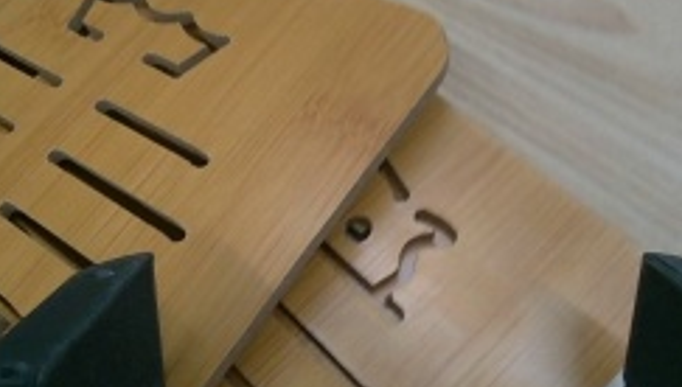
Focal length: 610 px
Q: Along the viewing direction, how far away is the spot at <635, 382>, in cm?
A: 8.7 cm.
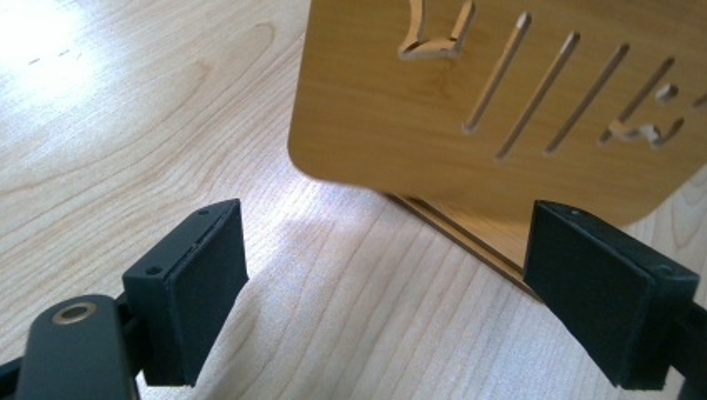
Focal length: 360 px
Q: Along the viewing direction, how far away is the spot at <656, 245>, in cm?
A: 16.4 cm.
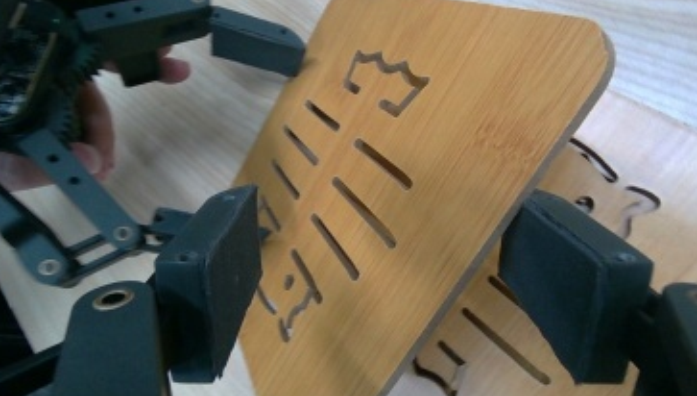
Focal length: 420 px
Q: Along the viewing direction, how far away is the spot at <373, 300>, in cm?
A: 10.0 cm.
